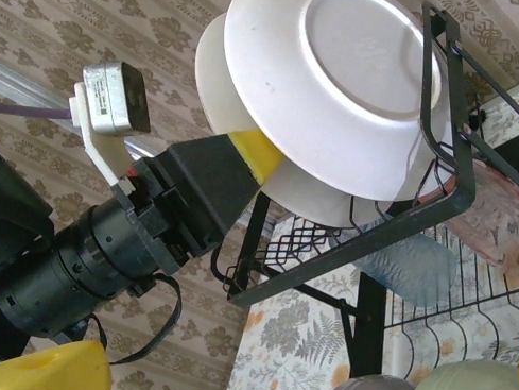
Compute the distance along the gripper's forward axis from the finger tips to the plate near (324, 50). Reply in plain English.
About 20.7 centimetres, forward only.
How much up or down, in tool terms, separates the jaws' aim from the plate near (324, 50)? Reply in plain English.
4.6 centimetres up relative to the gripper axis.
